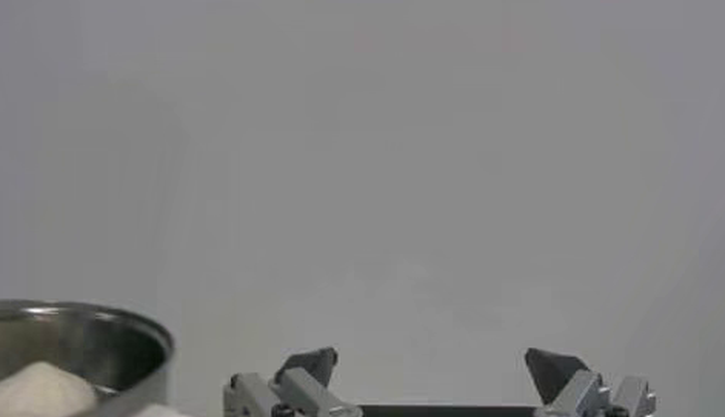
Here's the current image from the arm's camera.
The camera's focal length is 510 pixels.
Q: The surface at x=547, y=102 — depth (meters)? Leave out the unit.
A: 0.479
Q: Where along the depth axis is the surface at x=373, y=6, counting from the camera (meters)? Leave out the unit.
A: 0.550
Q: depth of the surface at x=199, y=150
(in meters) Leave out the unit.
A: 0.627
Q: What's the camera's distance to the surface at x=716, y=20 (meters)? Leave out the unit.
A: 0.427
Q: Tell me the distance between the camera and the surface at x=371, y=96. (in meters) Leave out the unit.
A: 0.552
Q: Is it the surface at x=37, y=260 or the surface at x=616, y=206 that's farther from the camera?
A: surface at x=37, y=260
Q: Length of the straight line joining the surface at x=199, y=150 and the surface at x=373, y=6 (meters)? Leave out the unit.
A: 0.263
